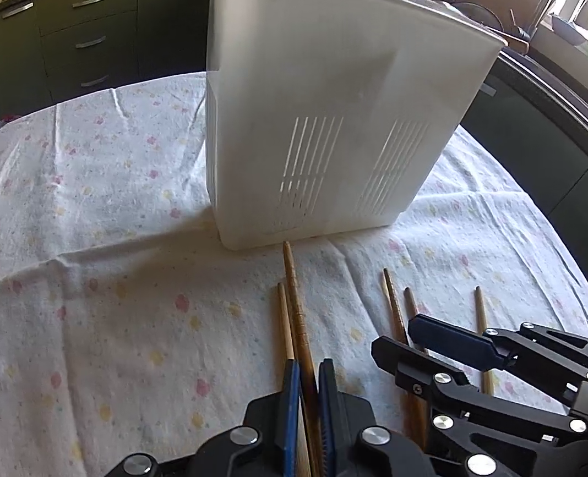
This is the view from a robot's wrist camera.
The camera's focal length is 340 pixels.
camera to the surface at (x=405, y=407) distance pls
Measure in inches. Tell me briefly. -> Roughly 6 inches from the viewpoint.
camera to the surface at (x=250, y=426) distance pls
Measure in inches. Tell me briefly. -> Roughly 3 inches from the viewpoint.
camera to the surface at (x=522, y=93) distance pls
Measure in inches. Tell me briefly. -> Roughly 20 inches from the viewpoint.
